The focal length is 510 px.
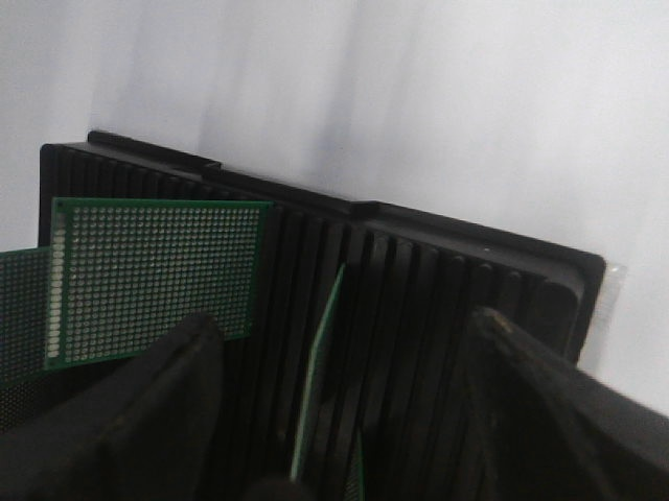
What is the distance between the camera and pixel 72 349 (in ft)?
0.584

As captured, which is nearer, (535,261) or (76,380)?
(535,261)

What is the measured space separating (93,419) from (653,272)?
18.4 centimetres

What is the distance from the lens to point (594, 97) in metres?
0.191

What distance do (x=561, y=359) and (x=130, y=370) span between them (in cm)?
7.4

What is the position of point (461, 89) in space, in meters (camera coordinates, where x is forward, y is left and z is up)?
(0.211, -0.052, 0.057)

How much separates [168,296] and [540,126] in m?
0.156

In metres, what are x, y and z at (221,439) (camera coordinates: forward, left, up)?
(0.235, 0.052, -0.097)

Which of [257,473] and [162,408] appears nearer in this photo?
[162,408]

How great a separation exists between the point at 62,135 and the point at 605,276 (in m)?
0.302

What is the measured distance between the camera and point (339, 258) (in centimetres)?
19.9

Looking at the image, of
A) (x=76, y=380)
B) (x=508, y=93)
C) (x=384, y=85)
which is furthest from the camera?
(x=76, y=380)

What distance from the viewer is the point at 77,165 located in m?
0.258

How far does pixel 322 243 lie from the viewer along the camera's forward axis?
0.662 feet

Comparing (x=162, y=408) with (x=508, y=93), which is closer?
(x=162, y=408)

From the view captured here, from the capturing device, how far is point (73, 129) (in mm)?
309

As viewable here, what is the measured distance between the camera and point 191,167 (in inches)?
10.33

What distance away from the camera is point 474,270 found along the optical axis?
177 millimetres

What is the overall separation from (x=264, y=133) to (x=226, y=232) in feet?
0.229

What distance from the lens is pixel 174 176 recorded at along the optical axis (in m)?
0.235

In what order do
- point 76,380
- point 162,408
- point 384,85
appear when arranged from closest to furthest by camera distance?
point 162,408 → point 384,85 → point 76,380

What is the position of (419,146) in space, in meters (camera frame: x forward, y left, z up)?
(0.219, -0.036, 0.035)

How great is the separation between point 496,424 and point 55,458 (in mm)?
73
